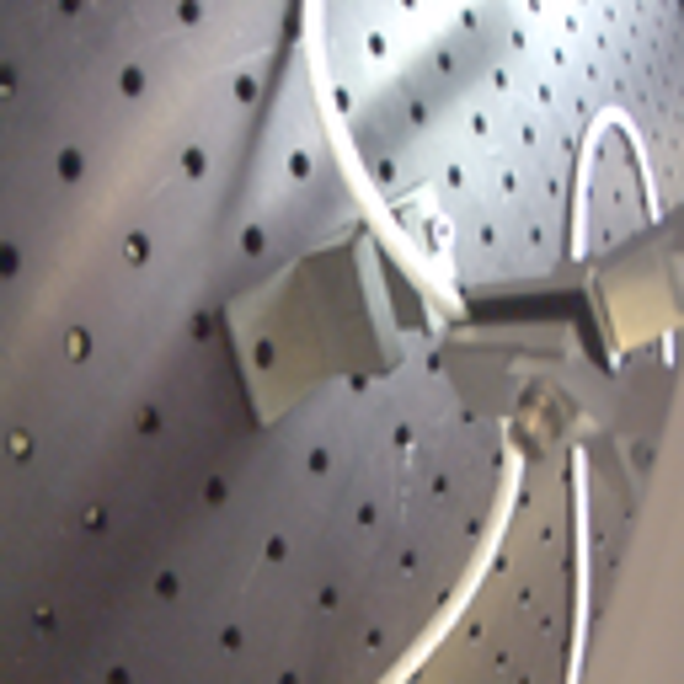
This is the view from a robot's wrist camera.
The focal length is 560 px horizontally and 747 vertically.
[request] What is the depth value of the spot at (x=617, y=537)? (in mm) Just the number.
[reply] 297
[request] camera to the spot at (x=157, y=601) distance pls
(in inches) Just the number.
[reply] 5.7
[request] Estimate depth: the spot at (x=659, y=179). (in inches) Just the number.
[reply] 13.0
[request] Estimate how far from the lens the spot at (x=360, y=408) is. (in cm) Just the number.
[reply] 18.5
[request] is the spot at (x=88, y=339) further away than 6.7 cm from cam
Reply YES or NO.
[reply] YES
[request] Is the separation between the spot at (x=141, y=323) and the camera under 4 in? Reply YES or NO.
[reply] NO
